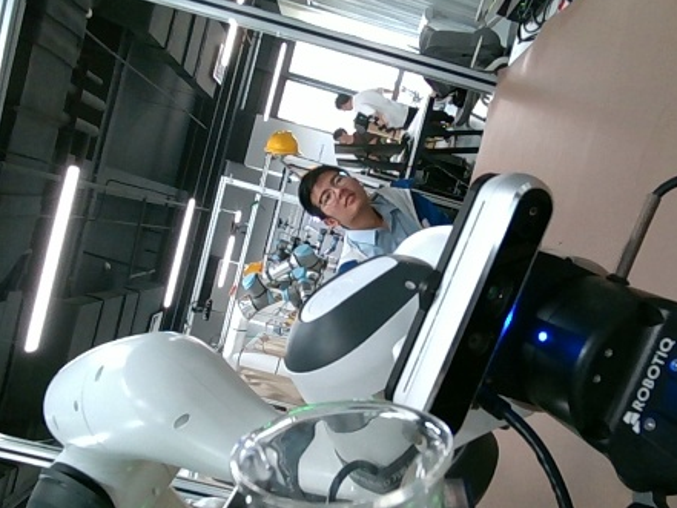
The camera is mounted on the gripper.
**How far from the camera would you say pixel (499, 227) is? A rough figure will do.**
~257 mm

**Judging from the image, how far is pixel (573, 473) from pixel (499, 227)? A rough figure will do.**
~392 mm

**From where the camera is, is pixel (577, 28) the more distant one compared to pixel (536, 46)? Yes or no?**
No

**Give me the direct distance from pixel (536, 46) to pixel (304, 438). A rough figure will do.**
~1172 mm

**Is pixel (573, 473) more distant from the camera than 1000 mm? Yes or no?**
No

